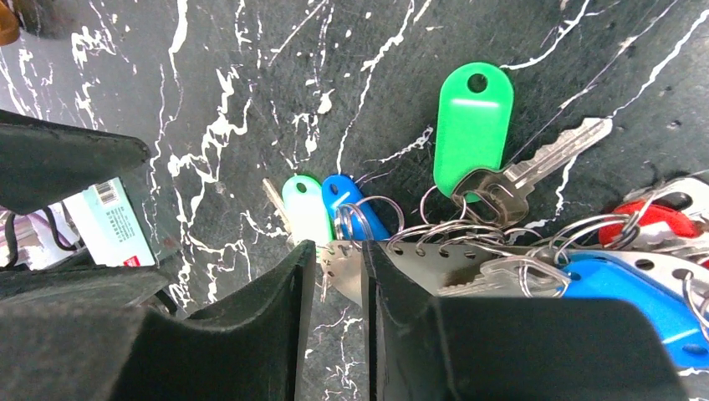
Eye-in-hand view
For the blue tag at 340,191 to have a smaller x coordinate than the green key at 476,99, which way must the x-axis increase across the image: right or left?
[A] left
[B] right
[B] right
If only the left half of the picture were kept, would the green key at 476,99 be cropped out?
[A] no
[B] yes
[B] yes
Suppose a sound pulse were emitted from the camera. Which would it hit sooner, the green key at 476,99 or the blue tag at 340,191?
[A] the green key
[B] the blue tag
[A] the green key
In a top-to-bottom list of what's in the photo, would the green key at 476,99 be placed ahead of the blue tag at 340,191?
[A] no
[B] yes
[B] yes
